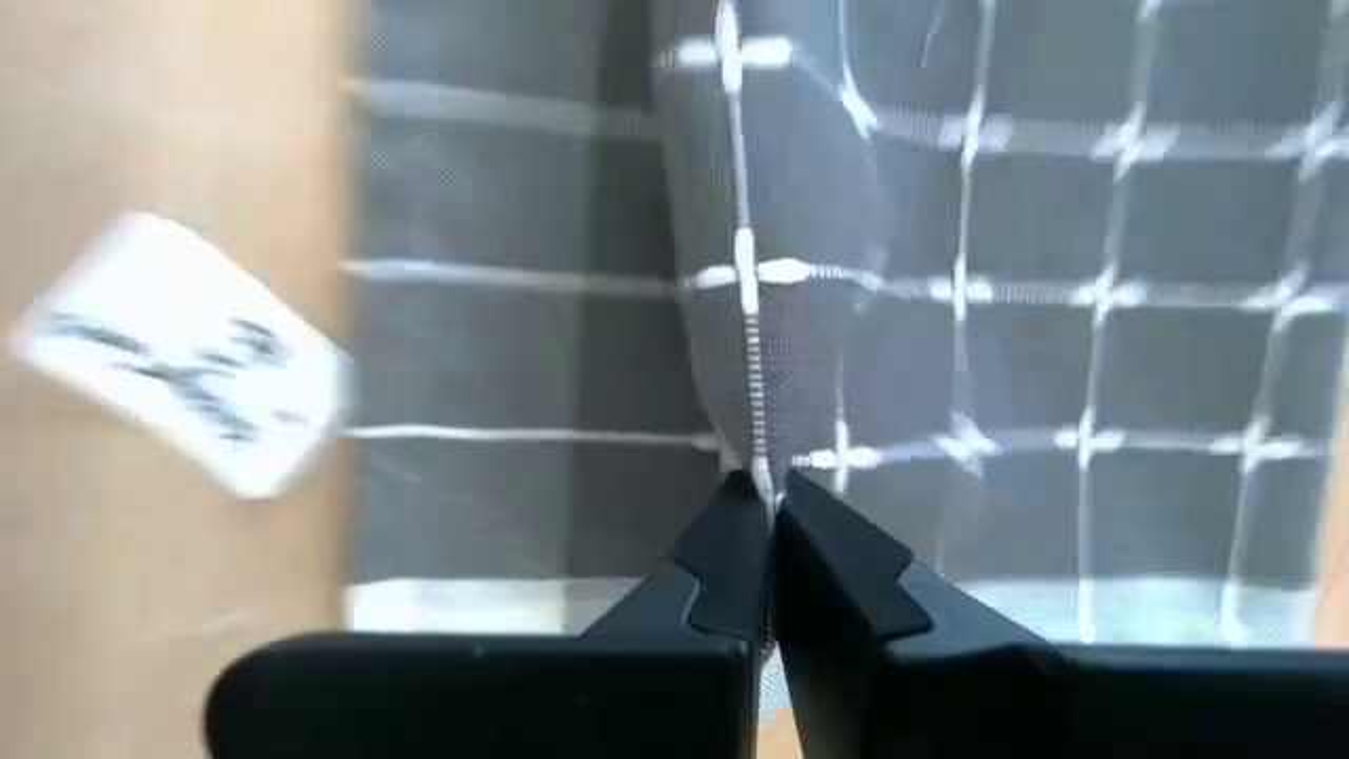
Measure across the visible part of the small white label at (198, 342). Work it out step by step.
Real size ≈ 3.5 cm
Endpoints: (147, 425), (243, 271)
Apparent size = √((243 − 147)² + (425 − 271)²) = 181 px
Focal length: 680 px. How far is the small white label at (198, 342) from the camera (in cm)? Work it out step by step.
Distance = focal length × real size / apparent size = 680 × 3.5 / 181 = 13.1 cm
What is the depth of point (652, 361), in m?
0.138
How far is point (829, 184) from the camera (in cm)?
13.4
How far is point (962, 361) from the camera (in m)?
0.150
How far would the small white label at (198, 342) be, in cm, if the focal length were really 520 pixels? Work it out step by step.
Distance = focal length × real size / apparent size = 520 × 3.5 / 181 = 10.1 cm
